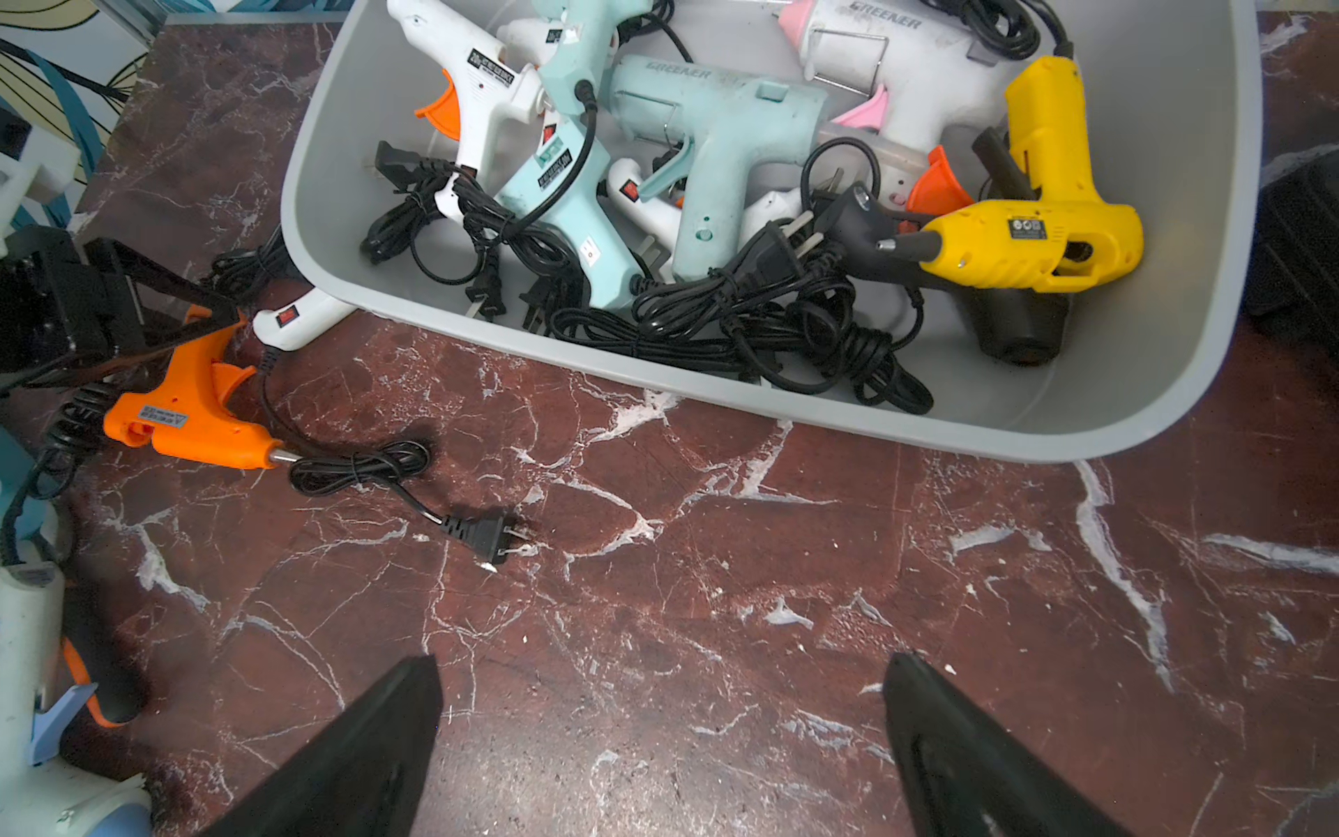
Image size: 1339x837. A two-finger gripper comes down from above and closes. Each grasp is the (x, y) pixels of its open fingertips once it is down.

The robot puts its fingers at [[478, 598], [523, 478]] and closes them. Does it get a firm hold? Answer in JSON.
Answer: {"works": true}

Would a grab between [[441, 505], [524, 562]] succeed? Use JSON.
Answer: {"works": true}

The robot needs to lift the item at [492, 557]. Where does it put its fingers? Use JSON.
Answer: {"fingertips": [[479, 577], [486, 503]]}

